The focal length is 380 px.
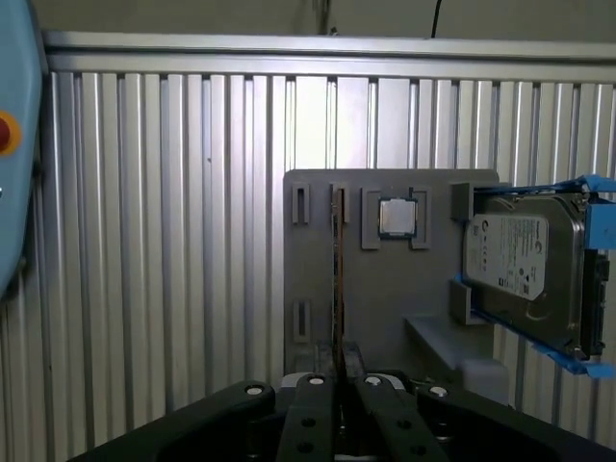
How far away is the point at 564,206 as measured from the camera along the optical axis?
230mm

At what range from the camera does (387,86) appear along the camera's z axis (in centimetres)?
35.7

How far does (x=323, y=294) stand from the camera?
1.197ft

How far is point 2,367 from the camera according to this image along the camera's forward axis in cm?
36.8

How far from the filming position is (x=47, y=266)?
14.23 inches

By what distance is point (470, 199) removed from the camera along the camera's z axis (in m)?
0.323

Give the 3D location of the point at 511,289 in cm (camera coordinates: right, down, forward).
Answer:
(15.3, 4.1, 28.4)

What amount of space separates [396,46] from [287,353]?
309 mm

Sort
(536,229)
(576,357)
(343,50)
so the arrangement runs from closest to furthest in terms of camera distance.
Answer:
(576,357)
(536,229)
(343,50)

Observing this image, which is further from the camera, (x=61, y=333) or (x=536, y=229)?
(x=61, y=333)

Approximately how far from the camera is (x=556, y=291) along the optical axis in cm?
23.7

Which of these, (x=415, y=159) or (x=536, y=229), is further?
(x=415, y=159)

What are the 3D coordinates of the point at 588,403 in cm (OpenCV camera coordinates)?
(28.9, 17.4, 38.8)

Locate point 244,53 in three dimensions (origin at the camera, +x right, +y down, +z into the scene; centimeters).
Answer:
(-6.0, -17.0, 35.5)

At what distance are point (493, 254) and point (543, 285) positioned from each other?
6.1 cm

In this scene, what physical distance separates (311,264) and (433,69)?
21.8 centimetres

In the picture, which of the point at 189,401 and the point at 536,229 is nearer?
the point at 536,229

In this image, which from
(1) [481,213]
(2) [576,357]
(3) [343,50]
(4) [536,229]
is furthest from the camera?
(3) [343,50]

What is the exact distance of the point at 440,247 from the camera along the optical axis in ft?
1.193

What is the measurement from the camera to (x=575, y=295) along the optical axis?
0.737 ft

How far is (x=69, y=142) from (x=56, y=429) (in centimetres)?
28.2

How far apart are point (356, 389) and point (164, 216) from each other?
299 millimetres

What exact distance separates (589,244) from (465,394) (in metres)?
0.162
